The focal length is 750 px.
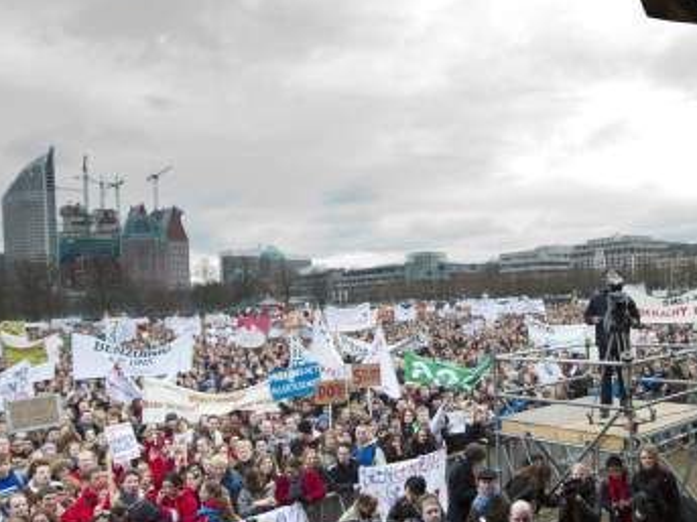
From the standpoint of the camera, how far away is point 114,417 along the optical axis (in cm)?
1828

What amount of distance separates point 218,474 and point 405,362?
663cm

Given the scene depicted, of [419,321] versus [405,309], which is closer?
[419,321]

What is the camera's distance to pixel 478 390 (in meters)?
19.3

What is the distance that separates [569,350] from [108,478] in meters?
11.3

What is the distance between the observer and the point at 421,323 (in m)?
40.1

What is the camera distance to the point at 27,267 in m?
77.8

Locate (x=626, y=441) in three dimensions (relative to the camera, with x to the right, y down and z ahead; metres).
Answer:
(3.50, 2.27, 8.93)

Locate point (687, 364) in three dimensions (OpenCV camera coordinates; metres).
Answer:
(10.04, 3.08, 20.78)

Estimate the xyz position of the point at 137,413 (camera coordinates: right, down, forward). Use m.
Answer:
(-5.02, 3.76, 19.50)

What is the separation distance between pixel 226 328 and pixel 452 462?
107 feet

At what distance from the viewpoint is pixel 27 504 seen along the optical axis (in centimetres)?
965

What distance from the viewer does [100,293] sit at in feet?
245

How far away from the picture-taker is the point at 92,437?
15864mm

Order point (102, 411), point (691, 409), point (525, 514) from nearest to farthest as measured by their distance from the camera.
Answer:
1. point (525, 514)
2. point (691, 409)
3. point (102, 411)

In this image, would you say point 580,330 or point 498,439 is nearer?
point 498,439

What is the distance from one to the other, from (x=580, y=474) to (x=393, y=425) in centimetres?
750

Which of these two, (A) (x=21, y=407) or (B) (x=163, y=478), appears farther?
(A) (x=21, y=407)

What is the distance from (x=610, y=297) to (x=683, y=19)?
21.6ft

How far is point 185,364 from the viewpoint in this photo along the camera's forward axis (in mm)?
17578

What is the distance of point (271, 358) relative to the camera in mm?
33202

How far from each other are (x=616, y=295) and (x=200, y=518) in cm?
650

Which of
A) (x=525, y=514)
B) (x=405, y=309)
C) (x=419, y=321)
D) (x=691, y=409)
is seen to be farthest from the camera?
(x=405, y=309)
